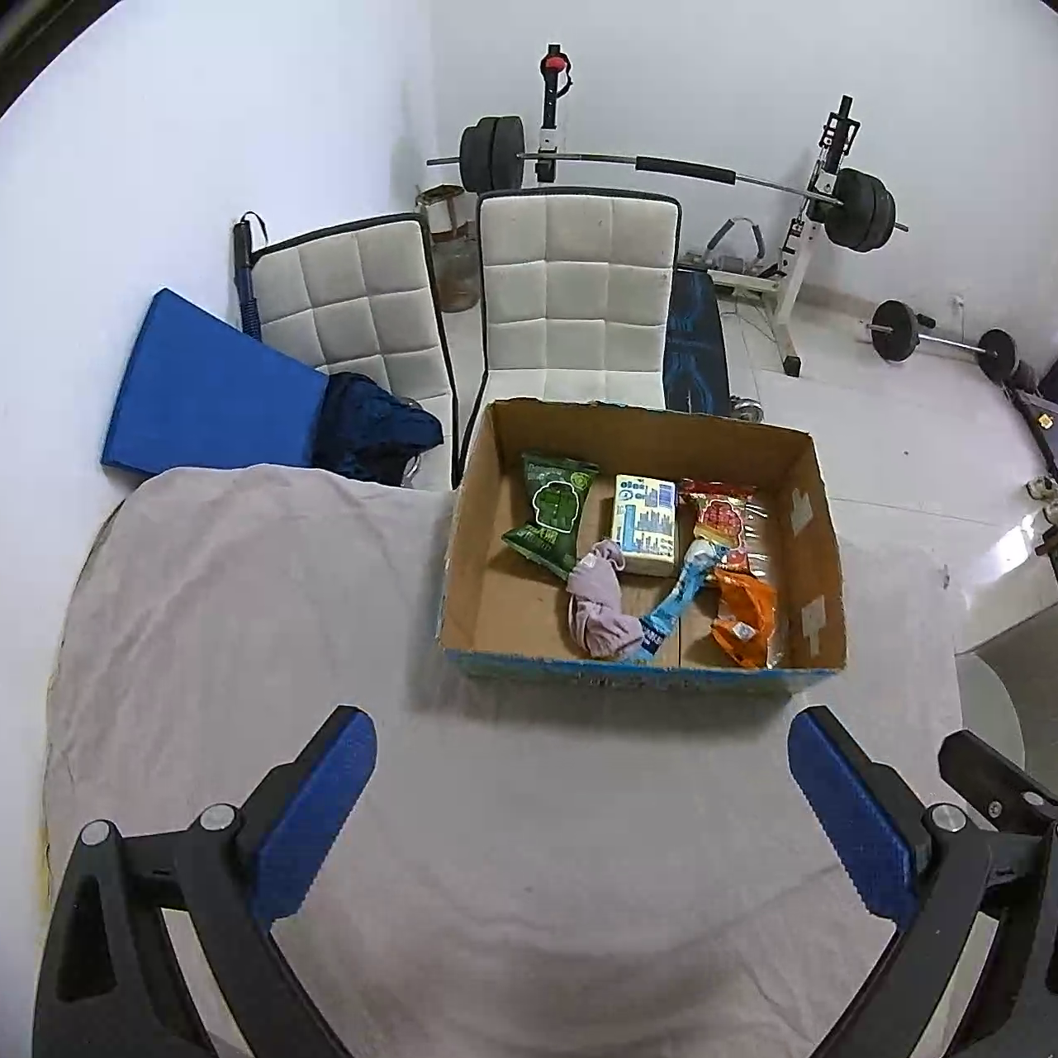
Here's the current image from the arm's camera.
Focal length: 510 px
The breadth of the box @ (642,501) is about 6.3 centimetres.
Measured from the camera, the farther of the cloth @ (564,878) and the box @ (642,501) is the box.
Taking depth into account, the cloth @ (564,878) and the box @ (642,501) are 35.9 centimetres apart.
